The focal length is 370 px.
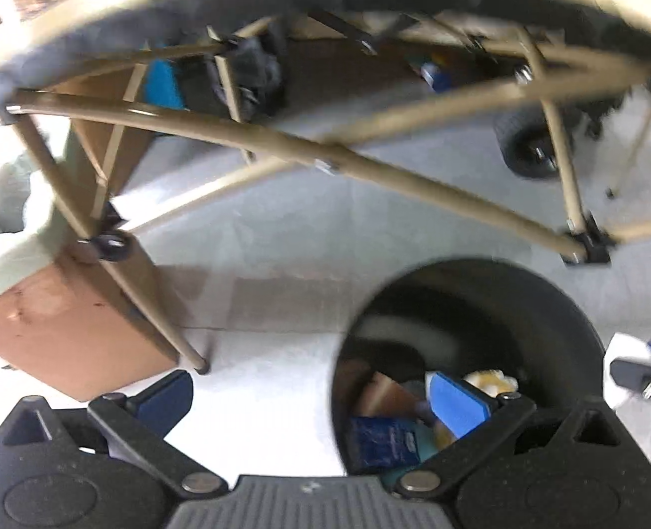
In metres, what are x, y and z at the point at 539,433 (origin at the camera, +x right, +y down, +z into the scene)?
(0.055, 0.042, 0.076)

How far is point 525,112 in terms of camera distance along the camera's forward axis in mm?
615

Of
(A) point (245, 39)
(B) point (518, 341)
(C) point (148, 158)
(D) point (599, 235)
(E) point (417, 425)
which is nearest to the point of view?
(D) point (599, 235)

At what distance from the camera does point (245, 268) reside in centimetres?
63.3

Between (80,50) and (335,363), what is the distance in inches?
8.73

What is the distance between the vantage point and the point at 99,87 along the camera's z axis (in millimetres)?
627

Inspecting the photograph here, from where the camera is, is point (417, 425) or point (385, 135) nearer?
point (385, 135)

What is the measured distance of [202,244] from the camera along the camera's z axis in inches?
26.49

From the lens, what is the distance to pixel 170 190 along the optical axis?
30.38 inches

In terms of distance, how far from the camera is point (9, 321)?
11.40 inches

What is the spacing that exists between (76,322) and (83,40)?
0.392m

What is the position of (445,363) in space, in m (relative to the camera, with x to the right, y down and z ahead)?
(0.146, 0.118, 0.424)

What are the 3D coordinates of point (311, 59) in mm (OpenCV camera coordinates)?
(-40, -672, 1093)

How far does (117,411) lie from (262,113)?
27.09 inches

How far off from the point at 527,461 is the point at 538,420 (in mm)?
23

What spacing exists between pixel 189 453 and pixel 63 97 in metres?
0.471

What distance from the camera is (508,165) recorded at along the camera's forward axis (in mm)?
697

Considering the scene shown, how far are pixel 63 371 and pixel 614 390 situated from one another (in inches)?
23.66

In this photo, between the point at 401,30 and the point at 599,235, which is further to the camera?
the point at 401,30

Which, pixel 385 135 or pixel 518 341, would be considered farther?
pixel 518 341

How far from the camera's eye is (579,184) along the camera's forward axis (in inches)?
27.76

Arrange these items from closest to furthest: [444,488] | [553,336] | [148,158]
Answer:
[444,488], [553,336], [148,158]

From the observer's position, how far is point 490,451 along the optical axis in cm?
6.6
